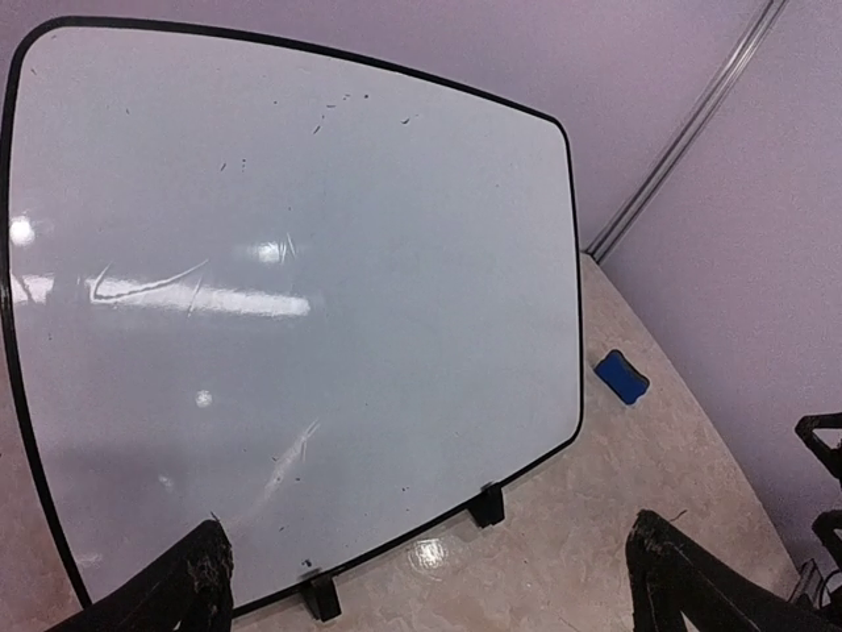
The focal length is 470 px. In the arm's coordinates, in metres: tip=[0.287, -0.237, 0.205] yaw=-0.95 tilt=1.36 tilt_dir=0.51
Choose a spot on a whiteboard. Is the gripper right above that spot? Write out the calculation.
Whiteboard: pixel (291, 306)
Going straight down, the gripper lands: below the image
Offset right in the image ≈ -0.041 m
Offset up in the image ≈ 0.134 m
Image right, in the arm's axes = (cos(yaw), sin(yaw)) = (cos(-0.95), sin(-0.95)) = (0.582, -0.813)
Image up, in the arm's axes = (-sin(yaw), cos(yaw)) = (0.813, 0.582)
Move = offset right * image right + offset up * image up = -0.041 * (0.582, -0.813) + 0.134 * (0.813, 0.582) = (0.085, 0.111) m
Target = tip + move = (0.287, -0.237) + (0.085, 0.111) = (0.372, -0.126) m
Distance to move = sqrt(0.085^2 + 0.111^2) = 0.140 m
Lined up (within 0.02 m)? 0.140 >= 0.02, so no
